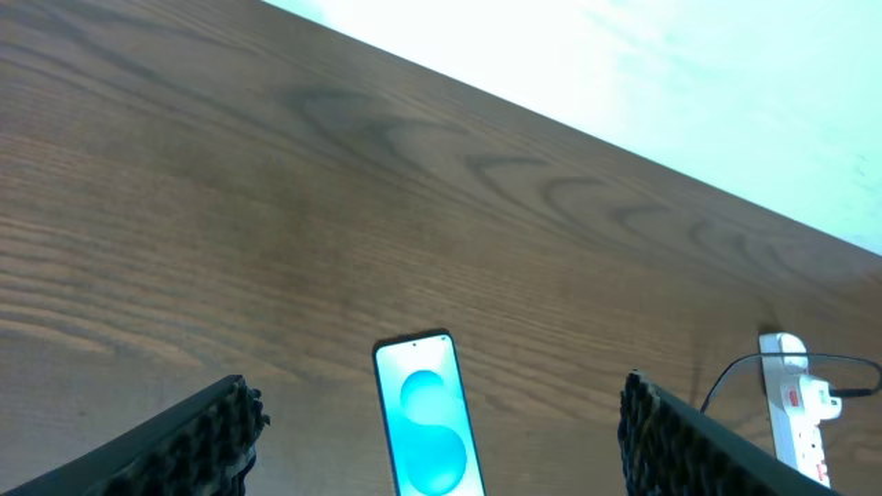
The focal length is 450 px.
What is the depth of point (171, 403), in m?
0.320
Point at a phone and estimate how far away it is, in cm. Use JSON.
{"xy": [433, 452], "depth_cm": 37.4}
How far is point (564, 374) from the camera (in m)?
0.459
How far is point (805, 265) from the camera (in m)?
0.693
